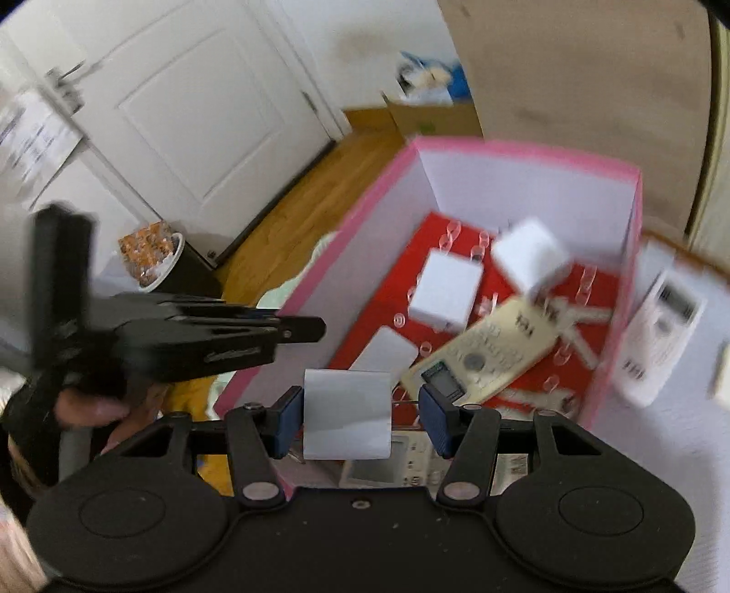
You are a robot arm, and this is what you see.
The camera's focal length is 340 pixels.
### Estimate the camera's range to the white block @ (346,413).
approx. 12.3 centimetres

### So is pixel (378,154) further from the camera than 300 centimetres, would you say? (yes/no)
no

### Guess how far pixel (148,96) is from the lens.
approx. 75.4 centimetres

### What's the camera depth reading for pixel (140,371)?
approx. 12.6 centimetres

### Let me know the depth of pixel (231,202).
approx. 114.4 centimetres

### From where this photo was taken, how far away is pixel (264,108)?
approx. 107.4 centimetres

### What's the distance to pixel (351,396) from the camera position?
approx. 12.5 centimetres

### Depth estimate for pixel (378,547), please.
approx. 4.4 centimetres

